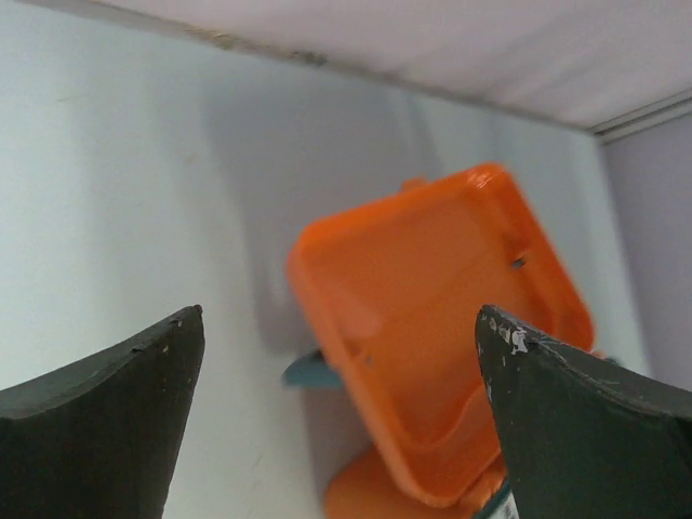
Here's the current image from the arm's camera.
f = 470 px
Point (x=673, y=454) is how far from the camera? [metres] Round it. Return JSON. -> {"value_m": 0.06}
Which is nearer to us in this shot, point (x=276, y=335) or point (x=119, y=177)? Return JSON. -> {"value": "point (x=119, y=177)"}
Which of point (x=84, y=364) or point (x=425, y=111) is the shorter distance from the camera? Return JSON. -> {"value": "point (x=84, y=364)"}
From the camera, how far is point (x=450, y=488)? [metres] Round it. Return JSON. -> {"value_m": 0.23}
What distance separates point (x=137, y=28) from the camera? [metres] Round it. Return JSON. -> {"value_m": 0.30}
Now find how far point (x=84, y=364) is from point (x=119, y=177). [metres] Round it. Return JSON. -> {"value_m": 0.21}
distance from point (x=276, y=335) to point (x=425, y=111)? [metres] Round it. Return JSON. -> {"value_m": 0.28}
